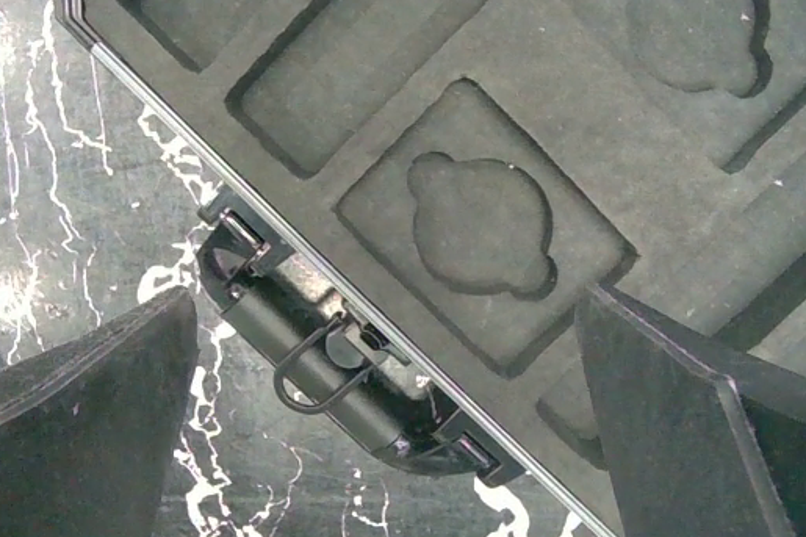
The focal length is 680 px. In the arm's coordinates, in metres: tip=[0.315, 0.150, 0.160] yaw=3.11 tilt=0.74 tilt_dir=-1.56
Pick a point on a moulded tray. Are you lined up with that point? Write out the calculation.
Moulded tray: at (521, 47)
Going straight down, the gripper lands at: (397, 225)
Gap right in the picture: about 0.042 m
Gap up in the picture: about 0.062 m
Picture right, in the arm's axes = (cos(yaw), sin(yaw)) = (cos(3.11), sin(3.11)) = (-1.000, 0.032)
Picture up, in the arm's axes = (-sin(yaw), cos(yaw)) = (-0.032, -1.000)
Move = gap right * picture right + gap up * picture up = 0.042 * (-1.000, 0.032) + 0.062 * (-0.032, -1.000) = (-0.044, -0.061) m
New position = tip + move = (0.315, 0.150) + (-0.044, -0.061) = (0.271, 0.089) m
Length of the move = sqrt((-0.044)^2 + (-0.061)^2) = 0.075 m
Lined up (within 0.02 m)? 0.075 >= 0.02, so no
